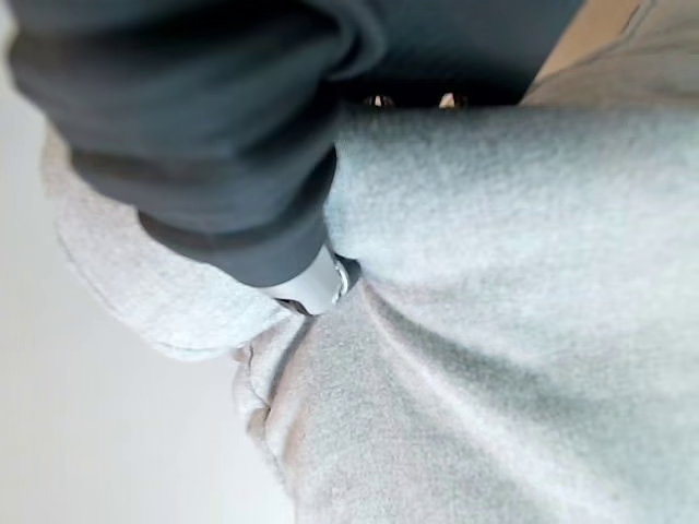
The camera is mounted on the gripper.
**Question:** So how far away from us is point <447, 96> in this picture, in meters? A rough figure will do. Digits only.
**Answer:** 0.09

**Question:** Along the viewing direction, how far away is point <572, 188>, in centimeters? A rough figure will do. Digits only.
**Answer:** 8

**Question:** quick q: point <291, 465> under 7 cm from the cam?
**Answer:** no

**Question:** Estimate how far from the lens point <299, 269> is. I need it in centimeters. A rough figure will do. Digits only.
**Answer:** 9

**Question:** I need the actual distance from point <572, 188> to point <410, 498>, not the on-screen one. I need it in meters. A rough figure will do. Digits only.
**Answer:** 0.11

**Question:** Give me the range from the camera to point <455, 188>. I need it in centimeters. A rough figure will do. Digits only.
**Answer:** 8

